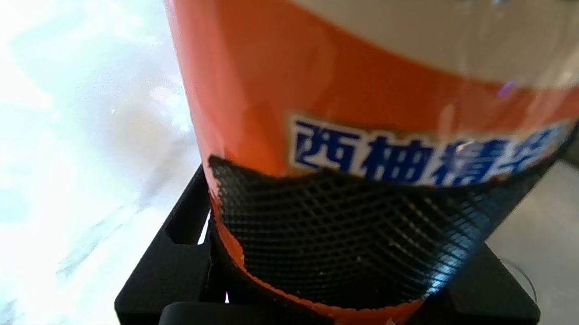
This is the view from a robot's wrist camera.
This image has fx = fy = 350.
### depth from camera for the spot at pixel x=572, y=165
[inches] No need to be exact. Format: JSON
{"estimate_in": 21}

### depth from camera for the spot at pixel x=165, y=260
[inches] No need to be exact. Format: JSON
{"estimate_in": 3}

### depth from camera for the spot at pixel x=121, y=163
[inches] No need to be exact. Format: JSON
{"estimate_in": 16}

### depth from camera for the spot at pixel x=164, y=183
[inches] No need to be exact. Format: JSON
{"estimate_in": 17}

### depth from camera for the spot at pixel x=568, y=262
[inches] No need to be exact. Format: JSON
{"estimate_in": 21}

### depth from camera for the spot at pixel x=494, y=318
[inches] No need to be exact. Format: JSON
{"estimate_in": 3}

